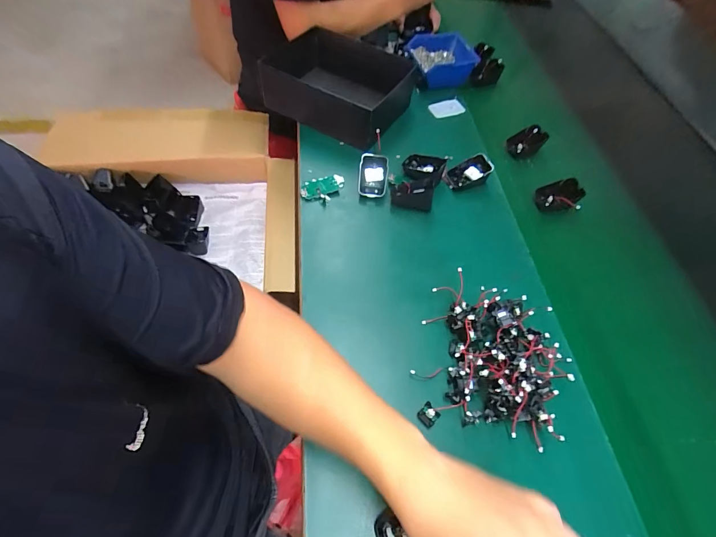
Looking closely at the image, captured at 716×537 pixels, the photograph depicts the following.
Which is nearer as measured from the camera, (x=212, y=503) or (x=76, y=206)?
(x=76, y=206)

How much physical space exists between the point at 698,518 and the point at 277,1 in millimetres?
969

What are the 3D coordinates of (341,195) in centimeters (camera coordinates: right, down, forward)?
(-2.7, -12.1, 59.0)

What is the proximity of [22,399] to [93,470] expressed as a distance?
72mm

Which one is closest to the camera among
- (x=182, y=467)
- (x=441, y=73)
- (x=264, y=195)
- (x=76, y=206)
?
(x=76, y=206)

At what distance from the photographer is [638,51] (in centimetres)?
114.1

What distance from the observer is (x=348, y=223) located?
21.95 inches

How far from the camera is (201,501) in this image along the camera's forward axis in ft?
1.155

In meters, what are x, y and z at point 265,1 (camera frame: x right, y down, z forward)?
(-0.175, -0.503, 0.675)

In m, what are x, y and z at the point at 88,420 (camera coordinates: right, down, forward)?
(-0.166, 0.094, 0.221)

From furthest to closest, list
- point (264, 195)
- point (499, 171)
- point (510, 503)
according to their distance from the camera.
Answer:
point (264, 195) > point (499, 171) > point (510, 503)

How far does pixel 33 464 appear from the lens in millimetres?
192

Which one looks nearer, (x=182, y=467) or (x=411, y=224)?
(x=182, y=467)

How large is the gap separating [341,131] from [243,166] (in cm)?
26.4

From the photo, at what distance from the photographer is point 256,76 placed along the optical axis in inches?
34.16

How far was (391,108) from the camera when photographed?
2.136ft

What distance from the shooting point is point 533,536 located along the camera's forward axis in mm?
245

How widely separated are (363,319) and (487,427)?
19.5 centimetres

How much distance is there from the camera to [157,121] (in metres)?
0.803

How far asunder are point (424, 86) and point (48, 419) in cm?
79.3

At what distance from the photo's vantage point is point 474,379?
419mm

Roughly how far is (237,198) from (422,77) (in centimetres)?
48.2

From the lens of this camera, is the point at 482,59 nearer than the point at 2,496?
No
